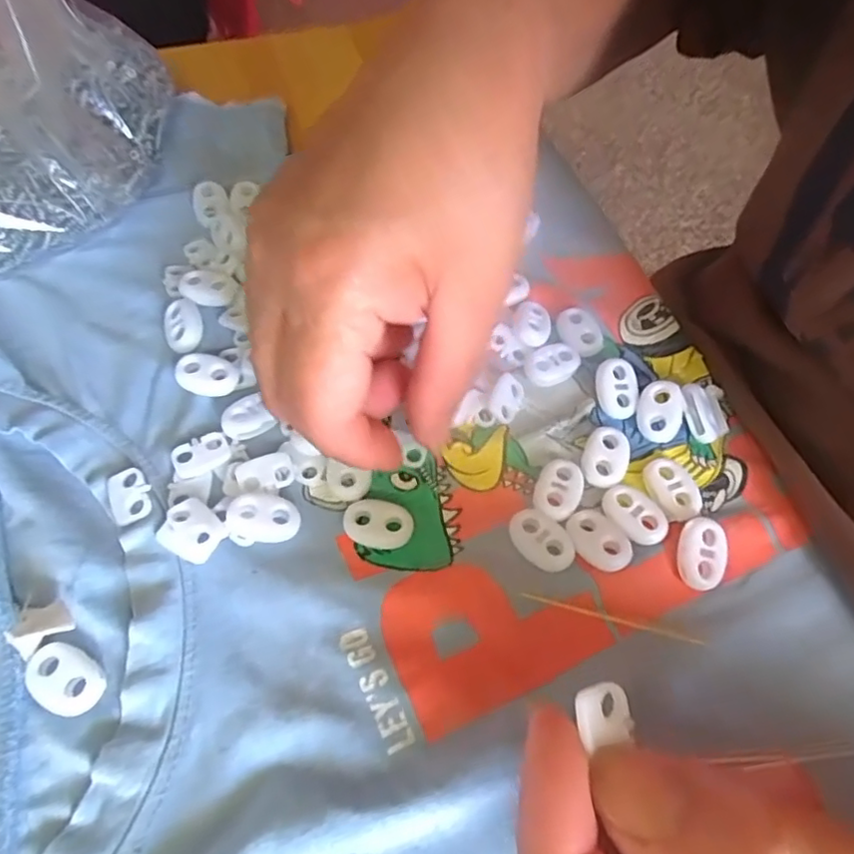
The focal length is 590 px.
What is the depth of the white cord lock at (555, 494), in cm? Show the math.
Endpoints: (558, 459), (558, 521)
Real span ≈ 2.1 cm
Span in the image = 521 - 459 = 62 px
Depth = focal length × real span / span in the image = 590 × 2.1 / 62 = 20.0 cm
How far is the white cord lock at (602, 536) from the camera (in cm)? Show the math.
Endpoints: (572, 514), (625, 568)
Real span ≈ 2.4 cm
Span in the image = √((625 - 572)² + (568 - 514)²) = 76 px
Depth = focal length × real span / span in the image = 590 × 2.4 / 76 = 18.6 cm
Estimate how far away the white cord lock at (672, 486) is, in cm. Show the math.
Endpoints: (651, 461), (696, 516)
Real span ≈ 2.4 cm
Span in the image = √((696 - 651)² + (516 - 461)²) = 71 px
Depth = focal length × real span / span in the image = 590 × 2.4 / 71 = 19.9 cm
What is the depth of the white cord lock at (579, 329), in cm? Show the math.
Endpoints: (581, 308), (581, 357)
Real span ≈ 1.9 cm
Span in the image = 357 - 308 = 49 px
Depth = focal length × real span / span in the image = 590 × 1.9 / 49 = 22.9 cm
